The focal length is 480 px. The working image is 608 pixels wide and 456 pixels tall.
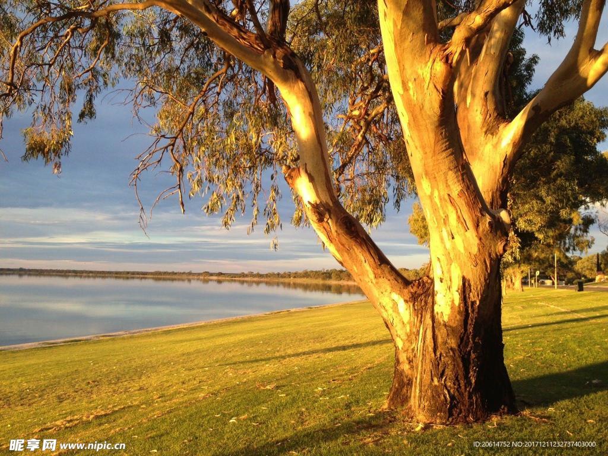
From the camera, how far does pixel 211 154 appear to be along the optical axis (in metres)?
7.27

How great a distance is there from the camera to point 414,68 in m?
3.24

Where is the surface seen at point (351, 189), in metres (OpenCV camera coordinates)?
(0.76, -0.61, 7.69)

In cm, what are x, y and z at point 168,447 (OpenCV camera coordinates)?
(-104, 170, 374)

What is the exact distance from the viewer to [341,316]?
63.5ft

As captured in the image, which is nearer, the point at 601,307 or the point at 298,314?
the point at 601,307

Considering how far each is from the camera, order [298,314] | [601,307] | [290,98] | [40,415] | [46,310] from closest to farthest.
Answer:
[290,98] < [40,415] < [601,307] < [298,314] < [46,310]

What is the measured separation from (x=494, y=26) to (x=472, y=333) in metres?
2.66

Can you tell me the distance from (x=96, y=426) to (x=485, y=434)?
378 cm

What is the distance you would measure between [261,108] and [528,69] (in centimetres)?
818

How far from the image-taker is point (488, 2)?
3166mm

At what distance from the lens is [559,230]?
63.3 feet

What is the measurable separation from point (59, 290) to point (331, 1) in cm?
7307

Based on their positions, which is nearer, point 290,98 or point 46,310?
point 290,98

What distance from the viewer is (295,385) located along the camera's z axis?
578cm

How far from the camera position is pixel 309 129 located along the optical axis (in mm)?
4258

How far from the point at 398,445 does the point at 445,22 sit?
4510mm

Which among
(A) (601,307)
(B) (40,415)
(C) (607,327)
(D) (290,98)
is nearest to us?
(D) (290,98)

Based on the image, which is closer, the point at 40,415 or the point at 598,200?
the point at 40,415

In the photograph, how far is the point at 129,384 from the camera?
7.89m

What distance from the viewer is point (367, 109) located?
6859 mm

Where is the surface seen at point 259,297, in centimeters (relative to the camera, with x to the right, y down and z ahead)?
(-514, 804, 5631)

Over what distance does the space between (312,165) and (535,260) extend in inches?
1096
